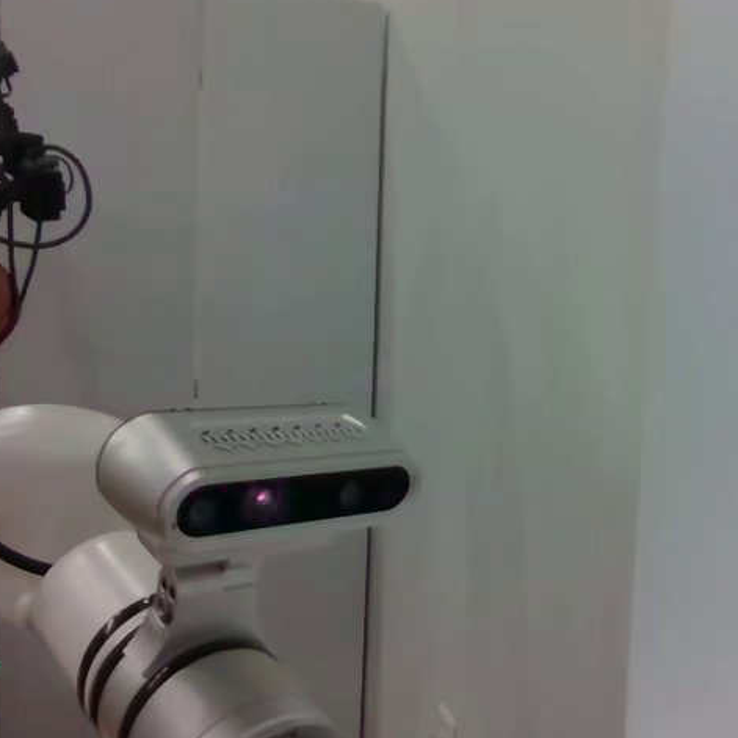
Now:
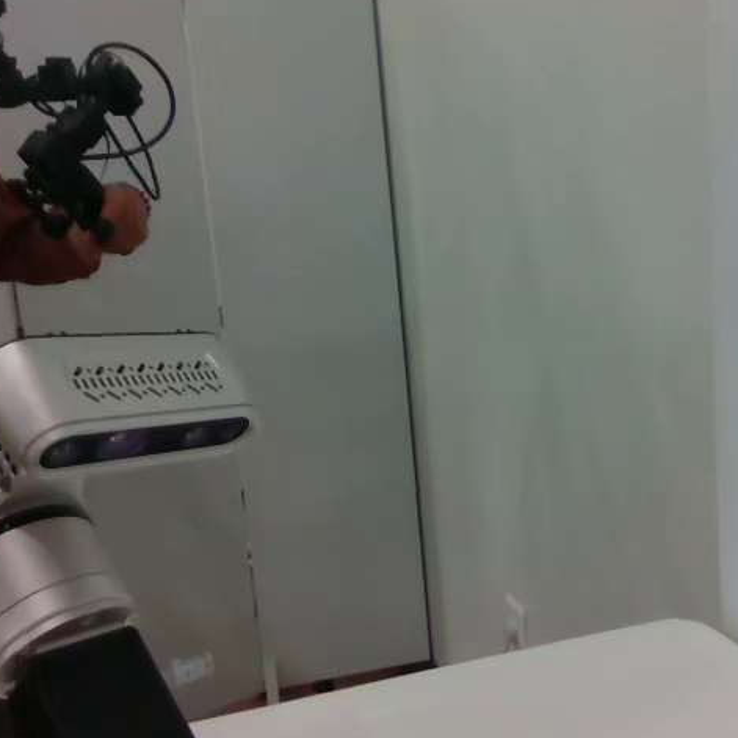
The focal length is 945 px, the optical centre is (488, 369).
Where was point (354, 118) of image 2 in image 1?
[350, 213]
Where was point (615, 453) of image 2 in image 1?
[555, 576]
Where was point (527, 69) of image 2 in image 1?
[513, 198]
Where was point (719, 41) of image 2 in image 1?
[667, 229]
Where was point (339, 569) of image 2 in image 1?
[278, 653]
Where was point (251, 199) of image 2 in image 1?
[240, 279]
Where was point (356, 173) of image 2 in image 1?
[345, 264]
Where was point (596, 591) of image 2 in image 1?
[524, 711]
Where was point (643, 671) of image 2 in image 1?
out of view
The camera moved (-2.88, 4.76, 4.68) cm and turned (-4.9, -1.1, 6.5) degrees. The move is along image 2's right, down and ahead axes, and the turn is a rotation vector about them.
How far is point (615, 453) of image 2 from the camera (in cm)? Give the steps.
Match in image 1: (555, 576)
Lens distortion: small
With the camera's turn undone = (555, 576) rotated by (4.9, 1.1, -6.5) degrees = (590, 483)
Disparity in y = 483 - 453 = 30 px
Pixels from centre = 483 - 369 = 114 px
Depth = (focal length * move down - pixels from centre * move ahead) / disparity = (945 * 4.76 - 114 * 4.68) / 30 = (4498.2 - 533.52) / 30 = 3964.68 / 30 = 132.2 cm
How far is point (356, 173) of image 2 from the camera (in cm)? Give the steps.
Match in image 1: (345, 264)
Lens distortion: small
With the camera's turn undone = (345, 264) rotated by (4.9, 1.1, -6.5) degrees = (346, 198)
Disparity in y = 198 - 173 = 25 px
Pixels from centre = 198 - 369 = -171 px
Depth = (focal length * move down - pixels from centre * move ahead) / disparity = (945 * 4.76 - (-171) * 4.68) / 25 = (4498.2 - (-800.28)) / 25 = 5298.48 / 25 = 211.9 cm
